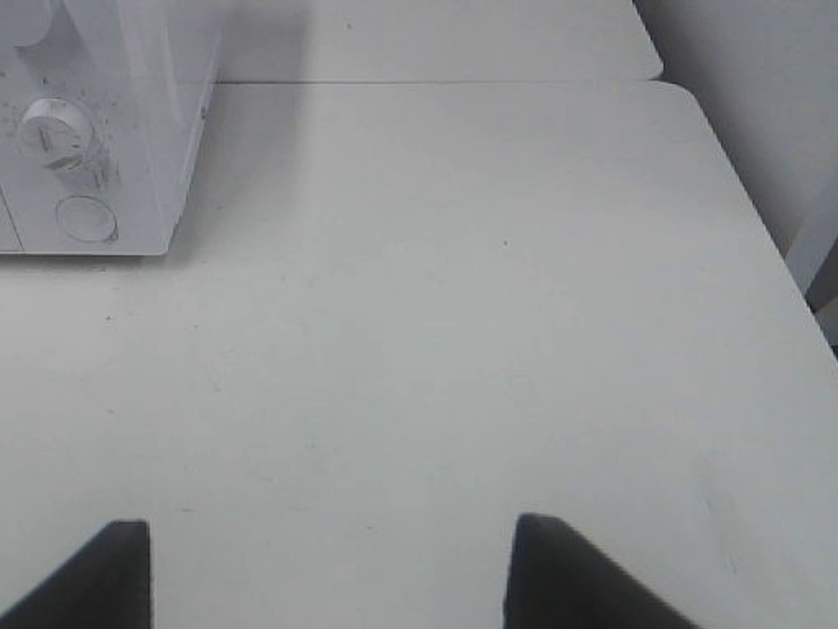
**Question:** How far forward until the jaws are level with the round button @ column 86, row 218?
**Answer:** Approx. 41 centimetres

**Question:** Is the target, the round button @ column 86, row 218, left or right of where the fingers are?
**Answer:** Left

